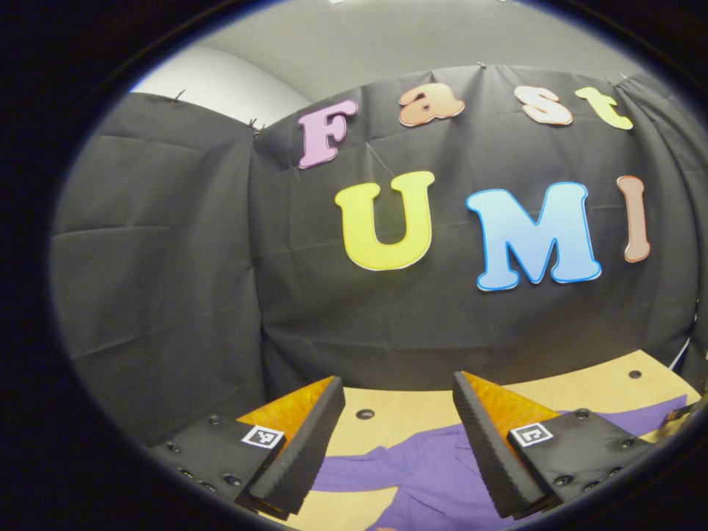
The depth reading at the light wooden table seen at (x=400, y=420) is 576 mm.
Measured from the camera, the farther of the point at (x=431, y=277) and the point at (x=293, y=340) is the point at (x=293, y=340).
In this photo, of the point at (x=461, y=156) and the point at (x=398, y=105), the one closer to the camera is the point at (x=461, y=156).
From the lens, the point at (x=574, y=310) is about 489 mm away.
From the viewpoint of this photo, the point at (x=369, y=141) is 857 mm away.
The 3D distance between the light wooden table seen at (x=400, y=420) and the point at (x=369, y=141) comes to 1171 mm.
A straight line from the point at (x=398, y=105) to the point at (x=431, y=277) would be 838 mm long.
